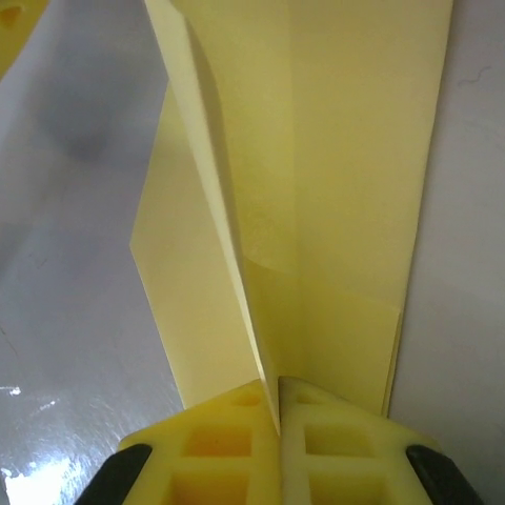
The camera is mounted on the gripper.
Input: How far must the arm move sideways so the gripper is aligned with the yellow paper at <307, 97>?
Output: Just about 0.007 meters to the right.
Input: in gripper frame, up/down to the yellow paper at <307, 97>?
Output: Approximately 0.060 meters up.
Input: Give me the range from the camera to the yellow paper at <307, 97>.
Output: The depth is 0.105 meters.
